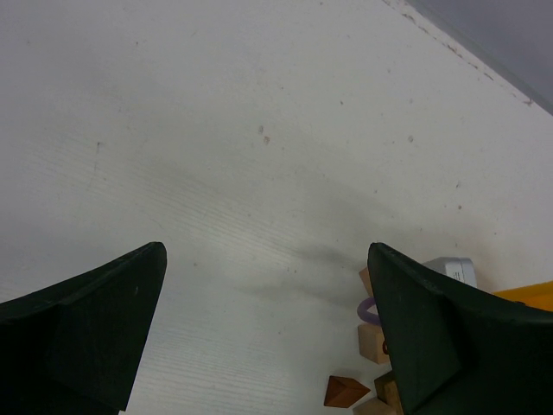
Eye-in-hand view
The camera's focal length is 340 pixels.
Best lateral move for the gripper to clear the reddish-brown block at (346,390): left.
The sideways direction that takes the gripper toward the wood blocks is right.
